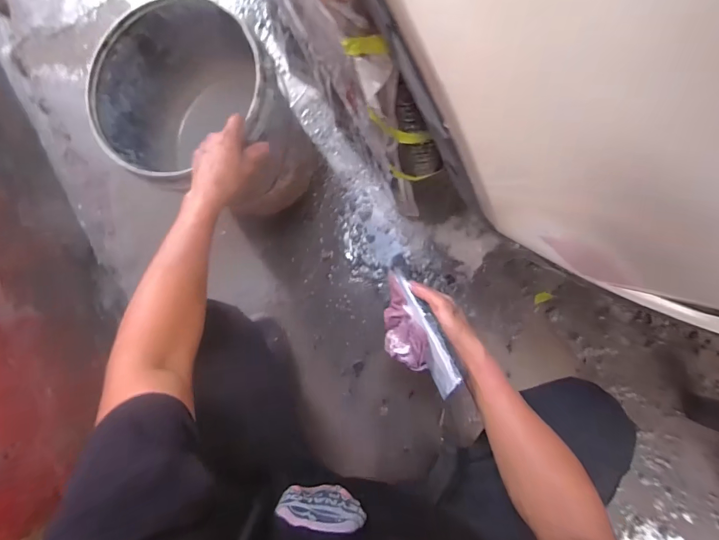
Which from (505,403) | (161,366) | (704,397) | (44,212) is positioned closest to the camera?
(161,366)

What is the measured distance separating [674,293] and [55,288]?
1421mm

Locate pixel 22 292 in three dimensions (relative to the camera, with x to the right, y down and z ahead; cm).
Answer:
(-90.9, 6.0, 104.2)

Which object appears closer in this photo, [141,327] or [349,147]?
[141,327]

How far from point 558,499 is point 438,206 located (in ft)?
1.998

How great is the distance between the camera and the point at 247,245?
3.115ft

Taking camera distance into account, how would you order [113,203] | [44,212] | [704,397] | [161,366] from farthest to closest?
[44,212] → [113,203] → [704,397] → [161,366]

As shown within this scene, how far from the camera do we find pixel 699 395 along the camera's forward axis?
0.763 meters

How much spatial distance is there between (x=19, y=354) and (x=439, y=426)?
3.264ft

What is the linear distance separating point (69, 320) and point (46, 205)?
16.94 inches

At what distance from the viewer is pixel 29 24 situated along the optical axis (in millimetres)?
1091

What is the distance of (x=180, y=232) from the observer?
47.5 cm

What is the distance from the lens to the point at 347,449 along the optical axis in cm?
88.3

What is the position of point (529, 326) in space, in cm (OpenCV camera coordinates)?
(36.8, 12.2, 84.1)

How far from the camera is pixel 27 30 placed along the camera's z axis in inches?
43.11

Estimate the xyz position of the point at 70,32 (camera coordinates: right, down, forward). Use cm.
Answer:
(-80.2, -65.9, 107.0)

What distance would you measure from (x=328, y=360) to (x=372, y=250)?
0.281 metres

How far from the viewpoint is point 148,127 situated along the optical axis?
2.455 feet

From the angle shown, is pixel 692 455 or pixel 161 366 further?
pixel 692 455

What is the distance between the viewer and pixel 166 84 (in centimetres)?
76.3

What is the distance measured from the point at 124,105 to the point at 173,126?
11.8 cm

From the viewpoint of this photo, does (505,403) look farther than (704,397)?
No

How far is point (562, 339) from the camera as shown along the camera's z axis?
32.58 inches
